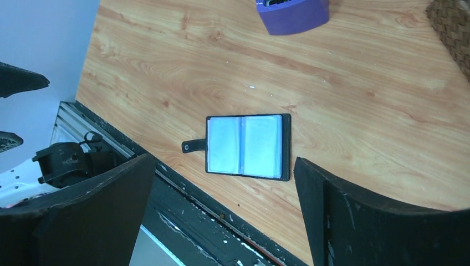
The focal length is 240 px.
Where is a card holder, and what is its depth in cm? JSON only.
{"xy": [247, 145], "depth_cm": 39.4}
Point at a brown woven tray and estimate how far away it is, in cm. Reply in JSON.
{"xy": [451, 25], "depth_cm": 23.8}
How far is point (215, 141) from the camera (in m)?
0.428
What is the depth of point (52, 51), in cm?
63.5
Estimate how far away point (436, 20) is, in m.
0.262
